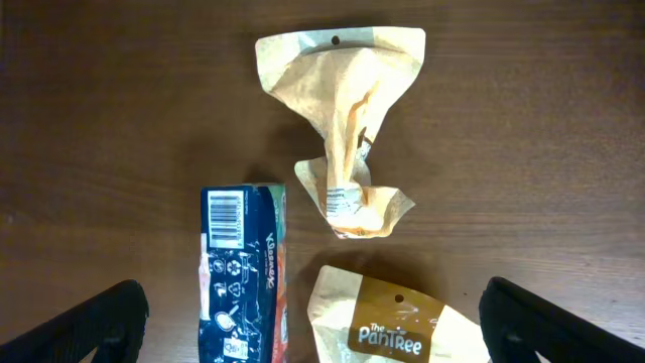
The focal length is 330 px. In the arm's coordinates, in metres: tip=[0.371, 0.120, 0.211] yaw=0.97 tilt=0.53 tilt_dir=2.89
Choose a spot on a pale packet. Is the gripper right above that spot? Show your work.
Pale packet: at (339, 72)
Spot straight below the gripper: (363, 232)
Gap right in the picture ≈ -0.020 m
Gap up in the picture ≈ 0.130 m
Picture right, in the arm's axes = (cos(yaw), sin(yaw)) = (cos(0.97), sin(0.97)) = (0.565, 0.825)
Picture up, in the arm's axes = (-sin(yaw), cos(yaw)) = (-0.825, 0.565)
Move = gap right × picture right + gap up × picture up = -0.020 × (0.565, 0.825) + 0.130 × (-0.825, 0.565) = (-0.119, 0.057) m
Goal = tip + move = (0.371, 0.120) + (-0.119, 0.057) = (0.252, 0.177) m
Distance to move = √((-0.119)² + 0.057²) = 0.132 m
Lined up (within 0.02 m)? 0.132 ≥ 0.02, so no
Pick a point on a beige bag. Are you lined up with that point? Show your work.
Beige bag: at (379, 323)
Spot straight below the gripper: (363, 232)
Gap right in the picture ≈ 0.013 m
Gap up in the picture ≈ -0.079 m
Picture right, in the arm's axes = (cos(yaw), sin(yaw)) = (cos(0.97), sin(0.97)) = (0.565, 0.825)
Picture up, in the arm's axes = (-sin(yaw), cos(yaw)) = (-0.825, 0.565)
Move = gap right × picture right + gap up × picture up = 0.013 × (0.565, 0.825) + (-0.079) × (-0.825, 0.565) = (0.073, -0.034) m
Goal = tip + move = (0.371, 0.120) + (0.073, -0.034) = (0.444, 0.086) m
Distance to move = √(0.073² + (-0.034)²) = 0.081 m
Lined up (within 0.02 m)? 0.081 ≥ 0.02, so no
